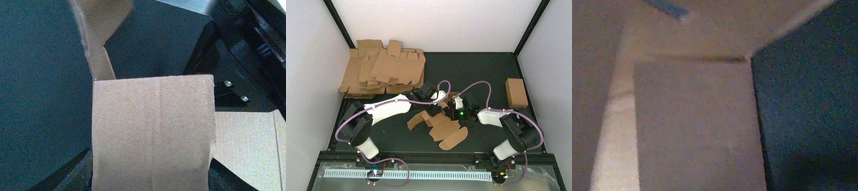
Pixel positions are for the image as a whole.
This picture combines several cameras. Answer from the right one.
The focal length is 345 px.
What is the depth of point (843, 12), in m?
0.10
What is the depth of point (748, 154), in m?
0.11
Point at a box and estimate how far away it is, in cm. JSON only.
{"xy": [695, 140], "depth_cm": 11.1}
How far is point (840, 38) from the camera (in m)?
0.10
